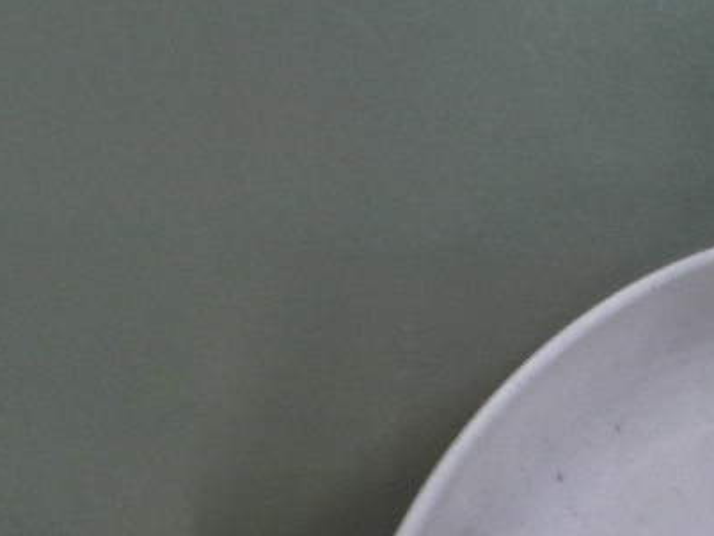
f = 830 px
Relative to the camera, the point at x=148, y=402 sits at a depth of 0.155 m.
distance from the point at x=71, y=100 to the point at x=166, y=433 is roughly 0.067 m
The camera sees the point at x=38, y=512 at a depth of 0.148 m.
